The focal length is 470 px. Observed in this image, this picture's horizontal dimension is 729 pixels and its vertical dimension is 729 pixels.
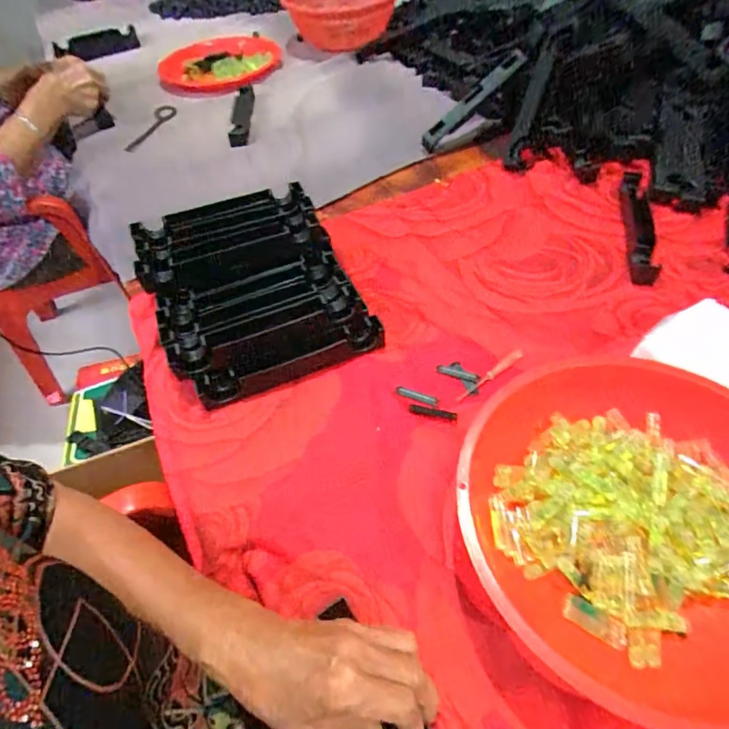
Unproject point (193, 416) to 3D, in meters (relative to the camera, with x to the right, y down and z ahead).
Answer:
(-0.169, 0.051, 0.469)

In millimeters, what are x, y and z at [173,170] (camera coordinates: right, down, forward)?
(-386, -393, 956)

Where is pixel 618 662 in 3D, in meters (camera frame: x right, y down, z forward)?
(0.165, 0.193, 0.306)

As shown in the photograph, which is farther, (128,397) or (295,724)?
(128,397)

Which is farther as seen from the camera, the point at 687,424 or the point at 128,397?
the point at 128,397

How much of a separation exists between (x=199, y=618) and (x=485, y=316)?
40.0 centimetres

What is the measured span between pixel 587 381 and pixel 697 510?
4.77 inches

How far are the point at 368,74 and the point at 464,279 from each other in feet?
2.135

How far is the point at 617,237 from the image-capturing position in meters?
0.589

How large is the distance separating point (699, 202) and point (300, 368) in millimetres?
567

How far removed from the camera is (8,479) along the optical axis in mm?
308

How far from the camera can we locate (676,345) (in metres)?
0.409

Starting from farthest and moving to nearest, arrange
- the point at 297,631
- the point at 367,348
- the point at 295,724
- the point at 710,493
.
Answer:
1. the point at 367,348
2. the point at 710,493
3. the point at 297,631
4. the point at 295,724

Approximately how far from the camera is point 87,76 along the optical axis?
868 mm

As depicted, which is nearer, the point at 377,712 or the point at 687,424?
the point at 377,712

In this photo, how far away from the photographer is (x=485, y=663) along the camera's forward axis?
333 millimetres

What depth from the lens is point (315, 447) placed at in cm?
43.8

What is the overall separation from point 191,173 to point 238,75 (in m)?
0.278

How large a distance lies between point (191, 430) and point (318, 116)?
2.567ft

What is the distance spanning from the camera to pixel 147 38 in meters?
1.470

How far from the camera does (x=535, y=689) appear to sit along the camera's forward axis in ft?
1.058

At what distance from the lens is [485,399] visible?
1.483 ft

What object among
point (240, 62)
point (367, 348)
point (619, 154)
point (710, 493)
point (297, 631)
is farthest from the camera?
point (240, 62)
